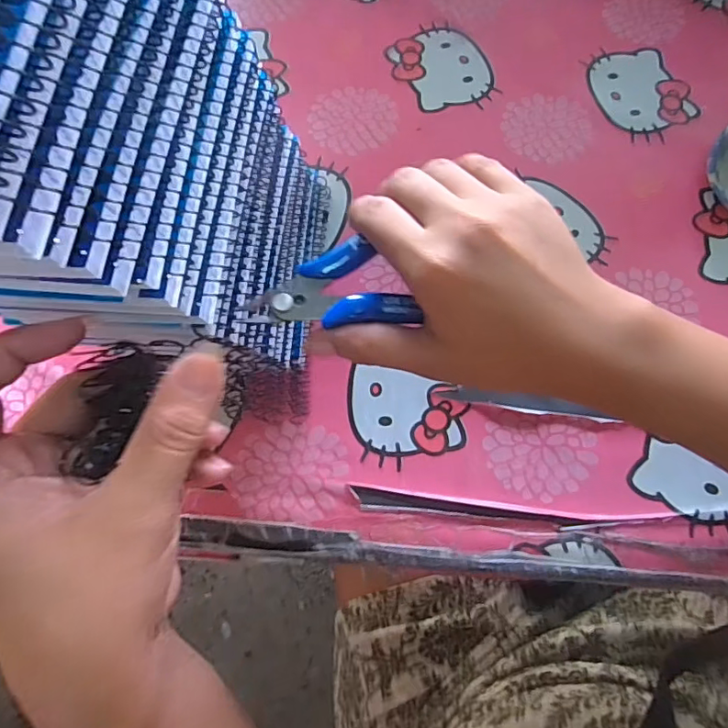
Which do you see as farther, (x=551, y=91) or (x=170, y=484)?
(x=551, y=91)

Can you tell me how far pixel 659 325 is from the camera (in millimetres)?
193

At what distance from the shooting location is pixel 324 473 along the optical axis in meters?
0.33

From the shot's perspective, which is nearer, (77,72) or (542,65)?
(77,72)

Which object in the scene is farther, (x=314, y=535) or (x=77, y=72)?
(x=314, y=535)

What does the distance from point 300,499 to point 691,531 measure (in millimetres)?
226

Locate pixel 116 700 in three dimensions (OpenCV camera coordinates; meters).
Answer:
(-0.075, 0.105, 0.200)

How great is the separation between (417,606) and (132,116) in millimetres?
397

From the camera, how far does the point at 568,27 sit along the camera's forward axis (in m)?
0.37

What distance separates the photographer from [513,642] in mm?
428

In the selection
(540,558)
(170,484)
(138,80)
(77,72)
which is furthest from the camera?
(540,558)

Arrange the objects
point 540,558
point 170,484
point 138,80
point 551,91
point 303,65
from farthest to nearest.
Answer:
point 303,65 → point 551,91 → point 540,558 → point 170,484 → point 138,80

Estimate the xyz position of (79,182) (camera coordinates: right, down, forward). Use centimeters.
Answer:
(-7.6, -5.2, 15.4)

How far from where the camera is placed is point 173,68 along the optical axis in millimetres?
183

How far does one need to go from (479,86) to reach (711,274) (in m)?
0.22

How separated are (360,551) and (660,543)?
17.0 cm

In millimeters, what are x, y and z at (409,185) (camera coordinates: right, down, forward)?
(20, -75, 209)

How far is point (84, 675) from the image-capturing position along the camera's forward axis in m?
0.19

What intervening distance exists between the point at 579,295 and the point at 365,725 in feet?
1.27

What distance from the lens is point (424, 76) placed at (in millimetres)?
383

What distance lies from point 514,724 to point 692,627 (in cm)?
15.7

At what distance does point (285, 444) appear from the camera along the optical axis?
33.7 centimetres

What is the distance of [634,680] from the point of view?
0.36 meters
